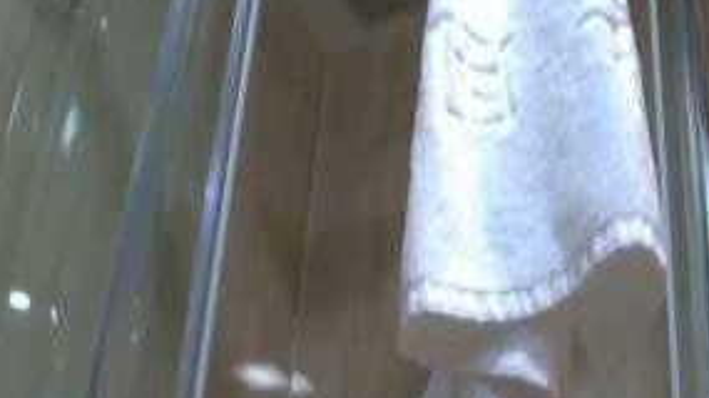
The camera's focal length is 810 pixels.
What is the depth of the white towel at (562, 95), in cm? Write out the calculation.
Real span ≈ 17.6 cm
Opposite edges: (420, 87), (644, 100)
Span in pixels = √((644 - 420)² + (100 - 87)²) = 224 px
Depth = focal length · real span / span in pixels = 810 · 17.6 / 224 = 63.6 cm
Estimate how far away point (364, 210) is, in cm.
172.2
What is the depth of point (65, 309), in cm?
77.4
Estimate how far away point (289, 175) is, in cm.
169.2
